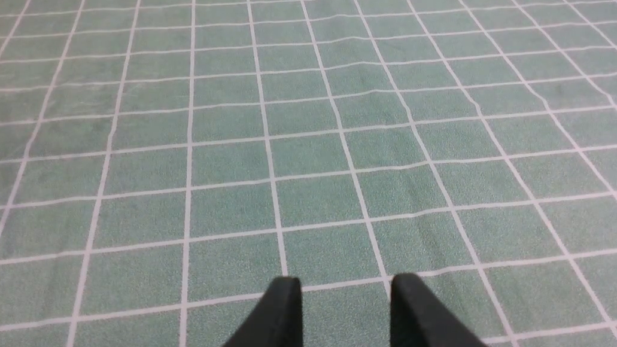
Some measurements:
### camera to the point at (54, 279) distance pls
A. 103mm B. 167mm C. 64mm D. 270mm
D

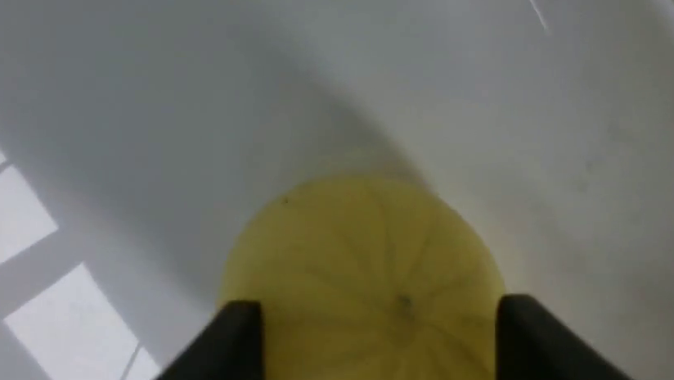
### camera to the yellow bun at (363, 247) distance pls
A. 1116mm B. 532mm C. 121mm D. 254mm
C

